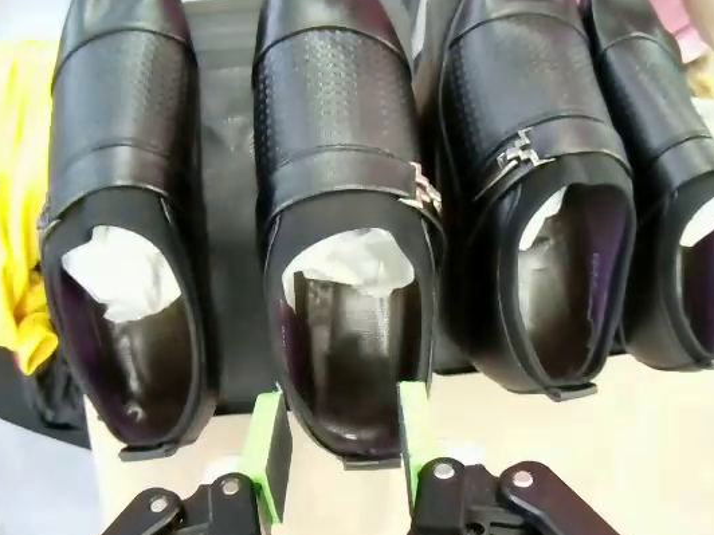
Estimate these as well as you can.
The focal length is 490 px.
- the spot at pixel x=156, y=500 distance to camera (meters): 0.088
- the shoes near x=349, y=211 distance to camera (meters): 0.175
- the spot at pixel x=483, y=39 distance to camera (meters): 0.245
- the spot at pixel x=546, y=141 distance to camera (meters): 0.210
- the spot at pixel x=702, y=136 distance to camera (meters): 0.222
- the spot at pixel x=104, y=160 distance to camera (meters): 0.179
